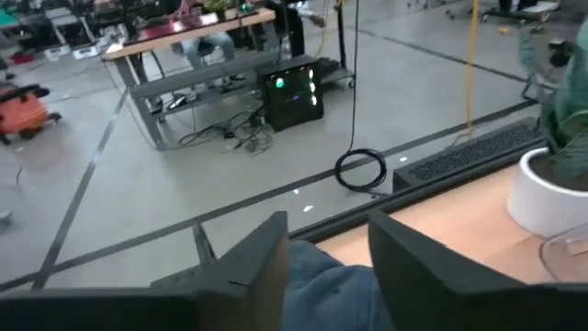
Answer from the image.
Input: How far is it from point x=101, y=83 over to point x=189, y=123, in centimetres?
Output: 251.3 cm.
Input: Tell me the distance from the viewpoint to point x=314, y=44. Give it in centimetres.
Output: 326.5 cm.
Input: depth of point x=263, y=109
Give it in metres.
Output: 2.502 m.
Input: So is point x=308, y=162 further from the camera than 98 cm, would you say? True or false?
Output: True.
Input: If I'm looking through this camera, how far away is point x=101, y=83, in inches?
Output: 167.6 in.
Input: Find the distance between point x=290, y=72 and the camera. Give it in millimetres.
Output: 2244 mm.
